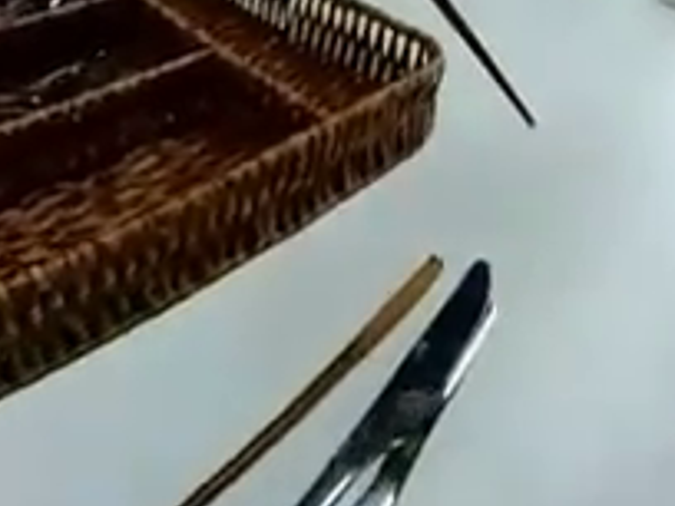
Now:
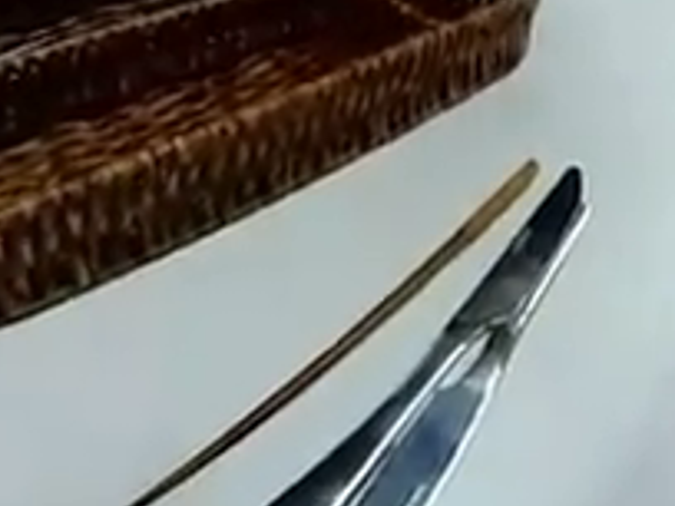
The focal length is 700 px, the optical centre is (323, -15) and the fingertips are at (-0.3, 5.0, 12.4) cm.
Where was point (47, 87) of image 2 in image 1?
out of view
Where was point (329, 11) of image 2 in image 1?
[214, 100]
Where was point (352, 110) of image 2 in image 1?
[233, 216]
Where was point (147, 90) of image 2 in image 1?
[26, 194]
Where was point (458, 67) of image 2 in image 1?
[352, 157]
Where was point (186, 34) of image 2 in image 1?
[64, 133]
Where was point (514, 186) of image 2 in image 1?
[414, 288]
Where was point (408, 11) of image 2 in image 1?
[297, 100]
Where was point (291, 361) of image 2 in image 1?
[172, 495]
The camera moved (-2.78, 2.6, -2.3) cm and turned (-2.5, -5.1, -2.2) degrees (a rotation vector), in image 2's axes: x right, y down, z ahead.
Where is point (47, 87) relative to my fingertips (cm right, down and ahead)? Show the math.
Same point in image 1: out of view, so can't triangulate
Depth by eye ≈ 27.8 cm
Right of the camera ≈ -11.6 cm
Down from the camera ≈ 4.3 cm
From the fingertips = (right, down, depth) − fingertips = (-11.6, 4.3, 27.8) − (-0.3, 5.0, 12.4) = (-11.3, -0.7, 15.4) cm
Between the fingers? no
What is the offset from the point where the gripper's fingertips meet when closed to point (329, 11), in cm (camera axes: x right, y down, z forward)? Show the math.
Same point in image 1: (214, 100)
Lens distortion: small
With the camera's turn undone = (214, 100) rotated by (2.5, 5.1, 2.2) degrees = (274, 65)
Parallax in x = 274 − 329 = -55 px
Pixels from centre = 274 − 323 = -49 px
Depth = (focal length × move right − pixels from centre × move ahead) ÷ parallax = (700 × (-2.78) − (-49) × (-2.3)) ÷ (-55) = (-1946 − 112.7) ÷ (-55) = -2058.7 ÷ (-55) = 37.4 cm
Right of the camera = (x − centre x) × depth ÷ focal length = (329 − 323) × 37.4 ÷ 700 = 0.3 cm
Down from the camera = (y − centre y) × depth ÷ focal length = (11 − (-15)) × 37.4 ÷ 700 = 1.4 cm
From the fingertips = (right, down, depth) − fingertips = (0.3, 1.4, 37.4) − (-0.3, 5.0, 12.4) = (0.6, -3.6, 25.0) cm
Between the fingers? no
